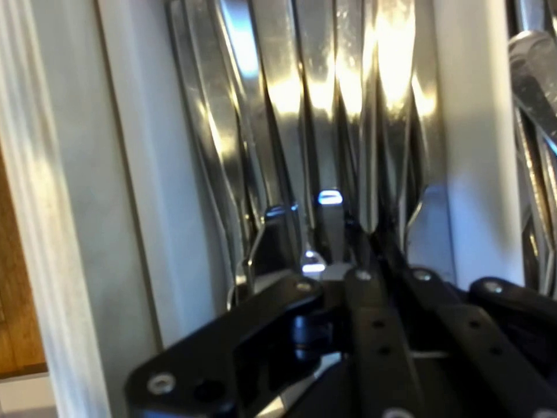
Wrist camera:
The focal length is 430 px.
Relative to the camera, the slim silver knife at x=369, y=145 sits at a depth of 165 mm.
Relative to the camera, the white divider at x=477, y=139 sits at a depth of 150 mm.
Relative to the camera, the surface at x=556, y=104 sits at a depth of 161 mm.
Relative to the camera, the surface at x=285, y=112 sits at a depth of 161 mm.
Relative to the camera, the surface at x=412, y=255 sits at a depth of 173 mm.
